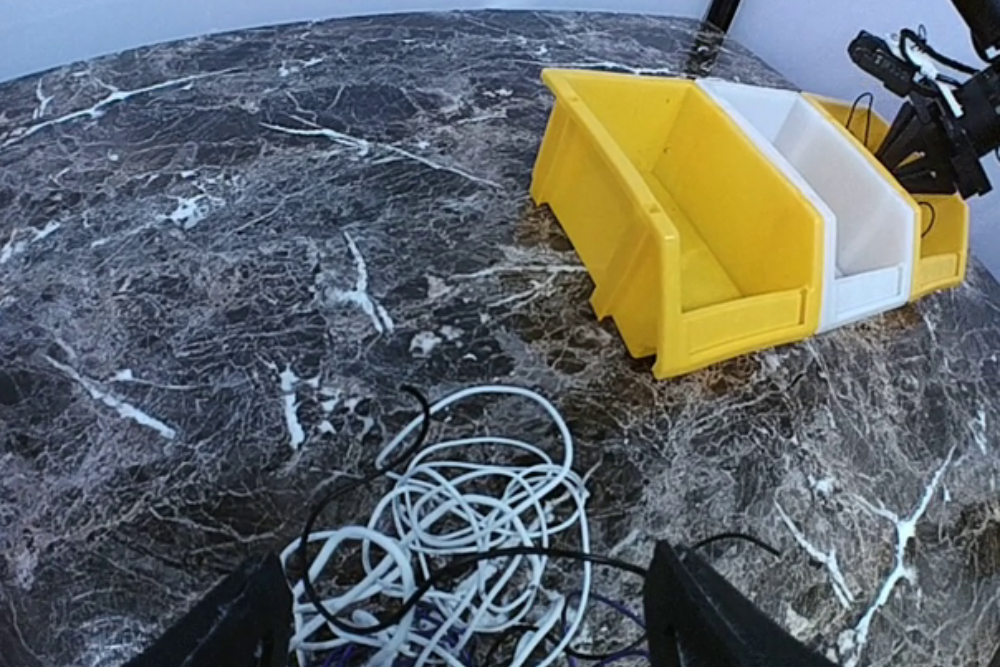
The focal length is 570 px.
[request] In this wrist-cam shot, is the white bin at (870,222) right of the fingers? Reply YES or NO.
[reply] YES
[request] What's the distance from the claw tips to the yellow bin at (696,240)? Answer in inches.
[reply] 12.3 inches
[request] find the forward offset of the white bin at (870,222) from the fingertips along the tool axis
Answer in inches.
[reply] 10.1 inches
